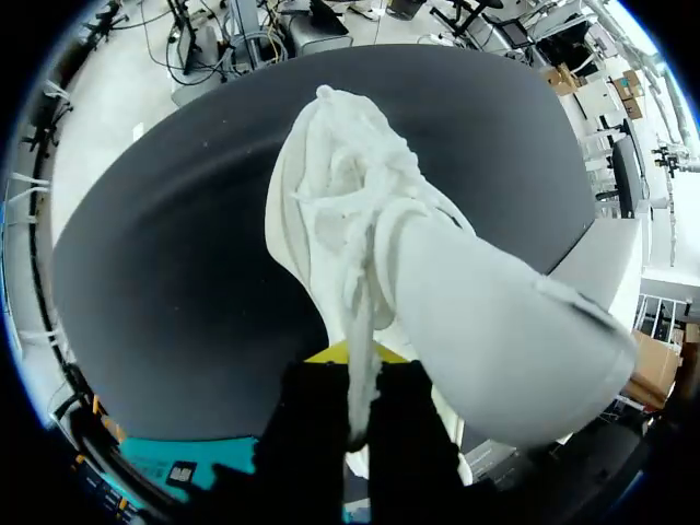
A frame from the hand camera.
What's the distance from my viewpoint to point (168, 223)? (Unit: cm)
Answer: From the lens, point (168, 223) is about 18.1 cm away.
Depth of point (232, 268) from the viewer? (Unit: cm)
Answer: Relative to the camera, point (232, 268) sits at a depth of 19.8 cm.
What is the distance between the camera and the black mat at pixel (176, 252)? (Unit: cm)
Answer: Relative to the camera, the black mat at pixel (176, 252) sits at a depth of 18.5 cm.
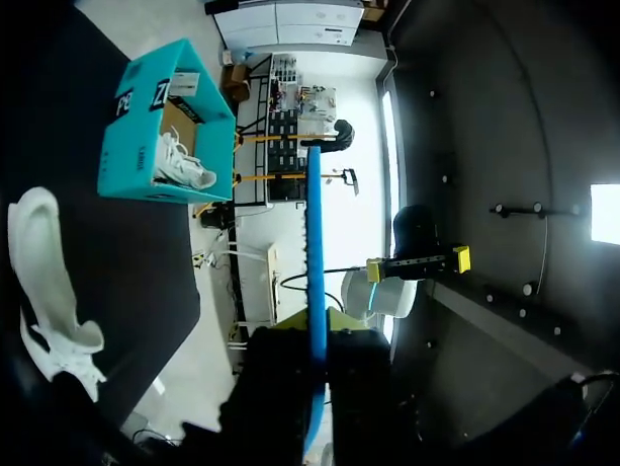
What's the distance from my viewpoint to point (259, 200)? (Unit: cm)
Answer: From the lens, point (259, 200) is about 300.7 cm away.
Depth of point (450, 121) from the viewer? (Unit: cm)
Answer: Relative to the camera, point (450, 121) sits at a depth of 239.8 cm.
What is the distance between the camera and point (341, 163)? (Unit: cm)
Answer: Relative to the camera, point (341, 163) sits at a depth of 311.2 cm.
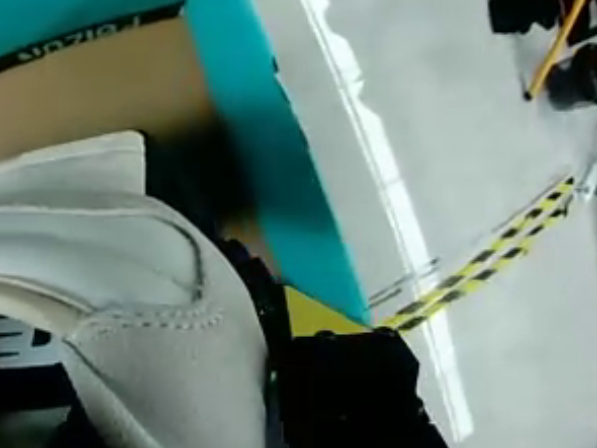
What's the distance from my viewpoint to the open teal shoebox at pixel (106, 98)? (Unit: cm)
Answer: From the lens, the open teal shoebox at pixel (106, 98) is about 33.6 cm away.
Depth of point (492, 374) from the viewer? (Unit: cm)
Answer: Relative to the camera, point (492, 374) sits at a depth of 155.6 cm.
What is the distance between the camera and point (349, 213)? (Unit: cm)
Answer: Relative to the camera, point (349, 213) sits at a depth of 130.2 cm.
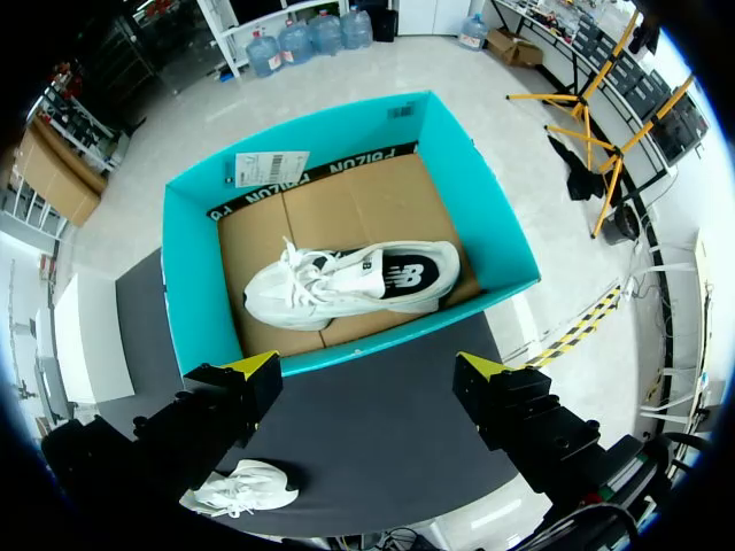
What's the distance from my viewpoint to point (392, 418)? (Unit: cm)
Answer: From the lens, point (392, 418) is about 32.1 cm away.
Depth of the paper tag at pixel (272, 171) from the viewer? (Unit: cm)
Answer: Relative to the camera, the paper tag at pixel (272, 171) sits at a depth of 33.0 cm.
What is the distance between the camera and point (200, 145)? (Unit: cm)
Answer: Relative to the camera, point (200, 145) sits at a depth of 140.4 cm.
